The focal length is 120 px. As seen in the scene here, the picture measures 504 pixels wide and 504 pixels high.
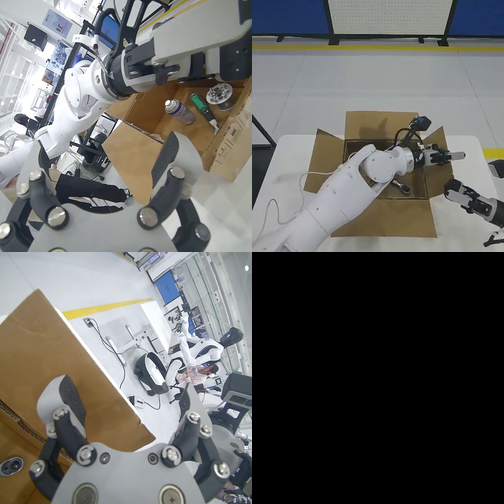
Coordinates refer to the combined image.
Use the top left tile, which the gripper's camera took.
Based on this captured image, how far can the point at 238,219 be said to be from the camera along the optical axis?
25.6 centimetres

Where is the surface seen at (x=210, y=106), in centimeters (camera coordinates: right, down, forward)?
(25.3, -5.5, 39.3)

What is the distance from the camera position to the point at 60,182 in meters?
0.851

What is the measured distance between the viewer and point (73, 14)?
4016mm

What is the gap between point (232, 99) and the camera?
0.343m

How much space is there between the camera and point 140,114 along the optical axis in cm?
48.6

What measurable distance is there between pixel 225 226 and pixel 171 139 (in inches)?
12.80

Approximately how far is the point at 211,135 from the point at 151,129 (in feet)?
0.699

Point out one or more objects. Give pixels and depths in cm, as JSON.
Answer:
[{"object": "spray can", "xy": [180, 111], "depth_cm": 38.0}]

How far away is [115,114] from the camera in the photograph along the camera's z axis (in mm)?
484

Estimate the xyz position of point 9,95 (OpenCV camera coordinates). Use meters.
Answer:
(-4.573, -1.191, 4.181)

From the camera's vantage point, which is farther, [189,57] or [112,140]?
[112,140]

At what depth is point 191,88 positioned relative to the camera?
0.472m

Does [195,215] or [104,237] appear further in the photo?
[195,215]

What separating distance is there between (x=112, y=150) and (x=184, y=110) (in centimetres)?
25.0

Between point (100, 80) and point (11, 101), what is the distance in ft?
20.320

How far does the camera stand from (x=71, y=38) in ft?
9.378
